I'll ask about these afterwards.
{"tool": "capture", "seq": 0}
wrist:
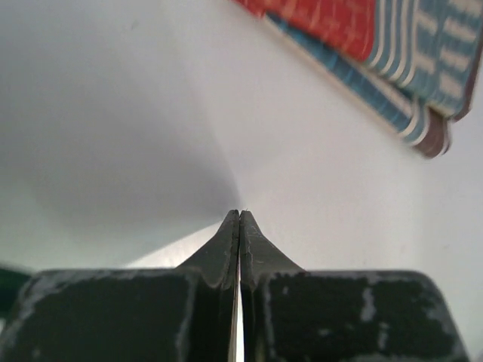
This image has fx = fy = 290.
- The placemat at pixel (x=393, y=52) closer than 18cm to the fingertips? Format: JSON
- {"value": true}
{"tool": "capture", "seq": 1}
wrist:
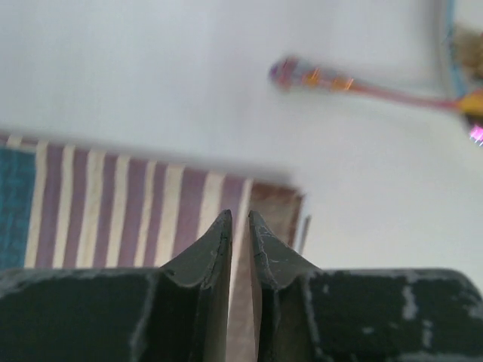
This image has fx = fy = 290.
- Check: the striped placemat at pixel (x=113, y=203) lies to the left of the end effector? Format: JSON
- {"value": true}
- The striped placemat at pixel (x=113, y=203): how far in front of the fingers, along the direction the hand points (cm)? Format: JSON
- {"value_cm": 3.4}
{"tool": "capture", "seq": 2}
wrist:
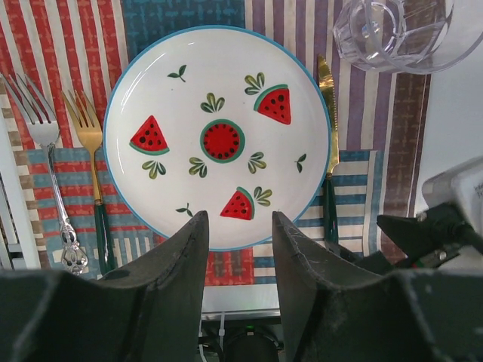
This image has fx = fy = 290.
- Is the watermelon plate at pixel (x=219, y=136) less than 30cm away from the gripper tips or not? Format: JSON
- {"value": true}
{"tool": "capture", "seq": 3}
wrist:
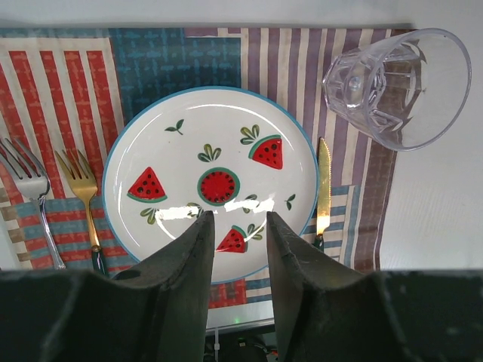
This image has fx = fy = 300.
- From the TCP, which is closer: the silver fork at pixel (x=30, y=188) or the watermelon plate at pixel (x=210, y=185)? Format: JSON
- {"value": "watermelon plate"}
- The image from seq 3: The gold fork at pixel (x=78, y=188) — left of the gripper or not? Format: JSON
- {"value": true}
